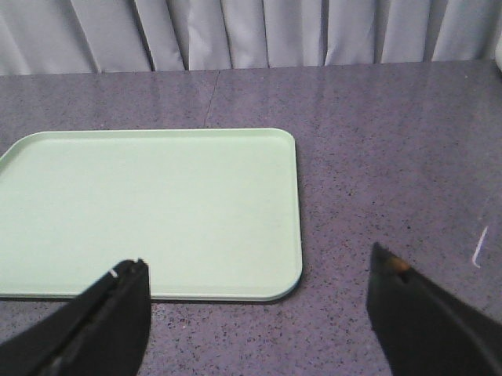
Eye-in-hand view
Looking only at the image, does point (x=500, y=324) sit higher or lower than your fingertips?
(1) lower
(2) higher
1
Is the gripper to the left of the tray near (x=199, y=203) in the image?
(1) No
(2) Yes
1
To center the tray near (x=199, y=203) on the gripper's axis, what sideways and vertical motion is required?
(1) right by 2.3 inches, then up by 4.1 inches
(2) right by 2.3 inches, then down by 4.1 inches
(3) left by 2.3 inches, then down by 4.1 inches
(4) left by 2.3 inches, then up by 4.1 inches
3
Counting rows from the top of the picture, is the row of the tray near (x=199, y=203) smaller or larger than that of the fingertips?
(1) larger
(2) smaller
2
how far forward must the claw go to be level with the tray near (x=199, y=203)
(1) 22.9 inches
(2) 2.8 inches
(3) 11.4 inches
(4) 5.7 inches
3
